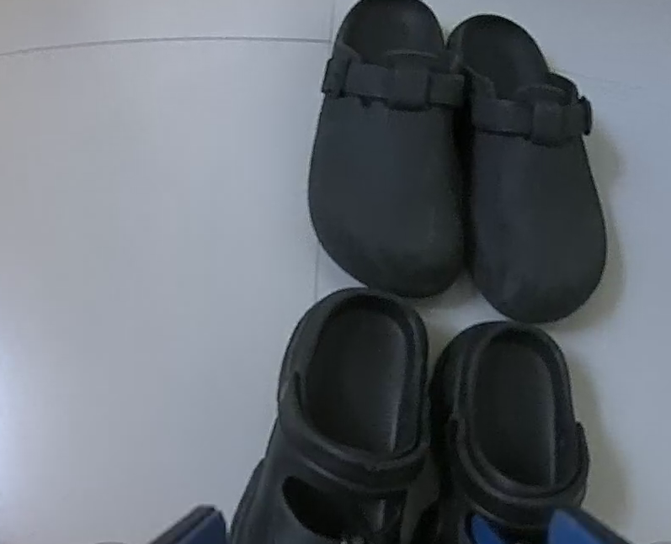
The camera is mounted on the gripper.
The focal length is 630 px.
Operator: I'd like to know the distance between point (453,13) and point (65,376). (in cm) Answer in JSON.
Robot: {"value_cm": 48.9}
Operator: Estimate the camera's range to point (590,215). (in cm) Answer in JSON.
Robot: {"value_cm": 45.1}
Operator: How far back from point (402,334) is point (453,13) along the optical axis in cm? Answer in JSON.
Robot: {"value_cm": 17.1}
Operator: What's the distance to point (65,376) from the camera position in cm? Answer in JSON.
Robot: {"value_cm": 43.4}
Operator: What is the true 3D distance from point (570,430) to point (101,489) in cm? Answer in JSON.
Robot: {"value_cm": 33.2}
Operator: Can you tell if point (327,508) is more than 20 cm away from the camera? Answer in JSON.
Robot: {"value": true}
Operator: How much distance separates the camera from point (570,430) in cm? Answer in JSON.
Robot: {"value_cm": 38.1}
